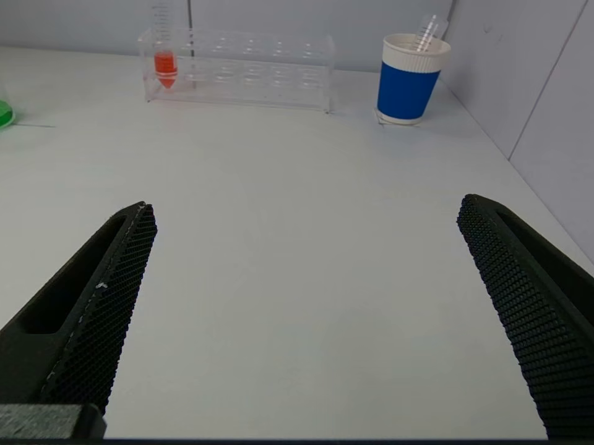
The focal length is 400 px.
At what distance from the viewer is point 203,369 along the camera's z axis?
227mm

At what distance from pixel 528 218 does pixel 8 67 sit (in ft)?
2.294

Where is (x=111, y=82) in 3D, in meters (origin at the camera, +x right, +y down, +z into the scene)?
(-0.257, -0.194, 0.546)

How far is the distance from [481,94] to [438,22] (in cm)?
14.4

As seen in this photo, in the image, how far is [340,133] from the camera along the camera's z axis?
0.479 meters

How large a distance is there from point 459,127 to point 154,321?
444 millimetres

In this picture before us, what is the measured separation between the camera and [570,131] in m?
0.372

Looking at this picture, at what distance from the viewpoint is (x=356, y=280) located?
29.5cm

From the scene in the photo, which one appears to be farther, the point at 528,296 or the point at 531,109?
the point at 531,109

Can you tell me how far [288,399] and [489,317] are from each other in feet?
0.498

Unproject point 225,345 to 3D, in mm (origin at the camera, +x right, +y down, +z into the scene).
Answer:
(-44, 75, 241)

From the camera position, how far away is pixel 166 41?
23.29 inches

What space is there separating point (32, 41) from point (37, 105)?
9.84 inches

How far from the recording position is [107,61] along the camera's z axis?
61.0 centimetres

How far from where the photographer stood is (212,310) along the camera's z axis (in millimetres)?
261

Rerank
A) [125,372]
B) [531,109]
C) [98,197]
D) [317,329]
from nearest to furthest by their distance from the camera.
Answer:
[125,372]
[317,329]
[98,197]
[531,109]

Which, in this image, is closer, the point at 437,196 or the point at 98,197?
the point at 98,197

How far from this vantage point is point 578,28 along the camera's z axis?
36.8cm

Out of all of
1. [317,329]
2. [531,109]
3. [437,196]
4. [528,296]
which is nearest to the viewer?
[528,296]

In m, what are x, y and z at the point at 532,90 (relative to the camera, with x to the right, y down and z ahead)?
(0.243, -0.137, 0.429)

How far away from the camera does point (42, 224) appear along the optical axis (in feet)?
1.018

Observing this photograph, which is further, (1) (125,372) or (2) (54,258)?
(2) (54,258)

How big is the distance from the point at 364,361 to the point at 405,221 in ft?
0.499
